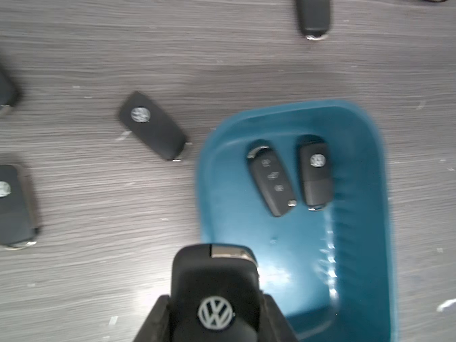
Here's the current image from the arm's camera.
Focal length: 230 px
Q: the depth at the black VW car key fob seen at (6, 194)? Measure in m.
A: 0.188 m
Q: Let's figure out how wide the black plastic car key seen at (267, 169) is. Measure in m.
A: 0.030 m
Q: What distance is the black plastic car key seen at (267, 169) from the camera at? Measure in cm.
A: 21.5 cm
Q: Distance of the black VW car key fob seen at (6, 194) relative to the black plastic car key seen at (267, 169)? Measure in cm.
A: 22.7 cm
